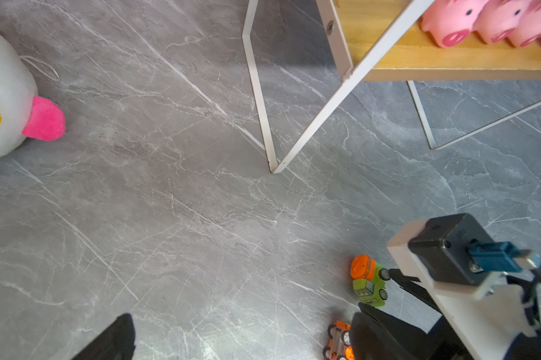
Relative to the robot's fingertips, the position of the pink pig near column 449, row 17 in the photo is higher.
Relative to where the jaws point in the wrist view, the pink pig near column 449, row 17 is 5 inches up.
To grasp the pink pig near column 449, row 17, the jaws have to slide right.
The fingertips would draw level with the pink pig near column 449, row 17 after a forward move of 5 inches.
